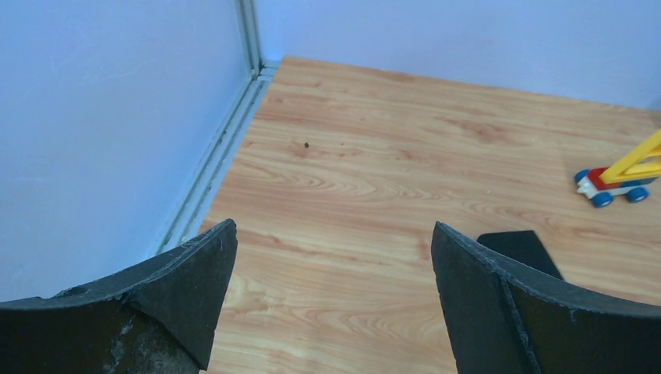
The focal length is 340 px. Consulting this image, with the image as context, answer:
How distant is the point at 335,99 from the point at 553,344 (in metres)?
0.635

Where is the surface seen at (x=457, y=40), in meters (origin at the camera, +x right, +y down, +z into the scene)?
(0.237, -0.293, 0.653)

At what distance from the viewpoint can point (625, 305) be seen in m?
0.065

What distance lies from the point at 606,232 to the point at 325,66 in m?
0.589

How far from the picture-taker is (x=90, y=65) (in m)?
0.345

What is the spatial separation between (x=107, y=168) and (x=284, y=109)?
327 millimetres

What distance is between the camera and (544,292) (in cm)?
7.6

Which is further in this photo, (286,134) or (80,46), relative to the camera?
(286,134)

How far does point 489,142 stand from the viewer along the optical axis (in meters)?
0.611

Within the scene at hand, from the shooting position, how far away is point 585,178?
0.532 meters

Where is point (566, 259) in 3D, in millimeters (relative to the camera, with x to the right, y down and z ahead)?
(328, 99, 476)

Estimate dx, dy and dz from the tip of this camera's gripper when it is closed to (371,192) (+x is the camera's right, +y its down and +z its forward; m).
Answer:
(0.056, -0.015, 0.383)

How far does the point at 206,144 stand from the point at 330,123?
0.227 metres

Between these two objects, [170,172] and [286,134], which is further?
[286,134]

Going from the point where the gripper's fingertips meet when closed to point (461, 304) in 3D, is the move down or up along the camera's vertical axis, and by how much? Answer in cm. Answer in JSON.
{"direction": "down", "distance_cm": 2.1}

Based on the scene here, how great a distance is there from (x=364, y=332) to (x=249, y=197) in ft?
0.842

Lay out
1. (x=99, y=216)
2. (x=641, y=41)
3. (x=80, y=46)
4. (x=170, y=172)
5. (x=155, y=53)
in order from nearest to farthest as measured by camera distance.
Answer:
(x=80, y=46) → (x=99, y=216) → (x=155, y=53) → (x=170, y=172) → (x=641, y=41)

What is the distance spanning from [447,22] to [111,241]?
656 millimetres

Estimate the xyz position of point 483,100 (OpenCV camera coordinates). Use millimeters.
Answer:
(299, -182, 682)

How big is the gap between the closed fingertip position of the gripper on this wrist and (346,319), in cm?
30.1

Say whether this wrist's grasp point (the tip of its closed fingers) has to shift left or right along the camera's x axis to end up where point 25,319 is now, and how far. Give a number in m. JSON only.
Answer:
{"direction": "left", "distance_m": 0.042}

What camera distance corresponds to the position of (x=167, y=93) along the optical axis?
47.7cm

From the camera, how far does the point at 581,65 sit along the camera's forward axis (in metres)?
0.647

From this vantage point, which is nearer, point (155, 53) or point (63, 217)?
point (63, 217)

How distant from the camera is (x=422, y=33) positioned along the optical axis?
654 millimetres

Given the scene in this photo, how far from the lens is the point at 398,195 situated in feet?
1.742

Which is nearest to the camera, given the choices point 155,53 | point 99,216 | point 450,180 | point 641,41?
point 99,216
